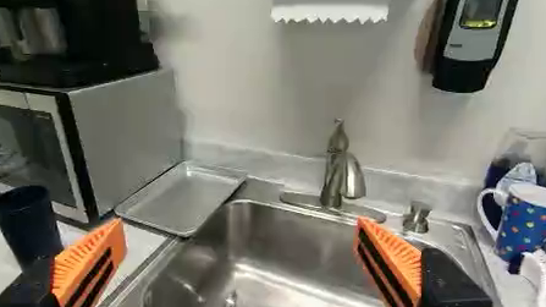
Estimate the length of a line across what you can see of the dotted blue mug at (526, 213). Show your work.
Real span ≈ 11.7 cm
Endpoints: (515, 183), (539, 247)
Apparent span = √((539 − 515)² + (247 − 183)²) = 68 px
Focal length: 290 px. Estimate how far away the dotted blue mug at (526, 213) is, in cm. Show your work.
Distance = focal length × real span ÷ apparent span = 290 × 11.7 ÷ 68 = 49.9 cm
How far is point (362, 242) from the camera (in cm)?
16.8
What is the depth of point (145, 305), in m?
0.495
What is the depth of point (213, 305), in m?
0.701
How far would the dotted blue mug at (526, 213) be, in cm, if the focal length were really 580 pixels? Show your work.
Distance = focal length × real span ÷ apparent span = 580 × 11.7 ÷ 68 = 99.8 cm
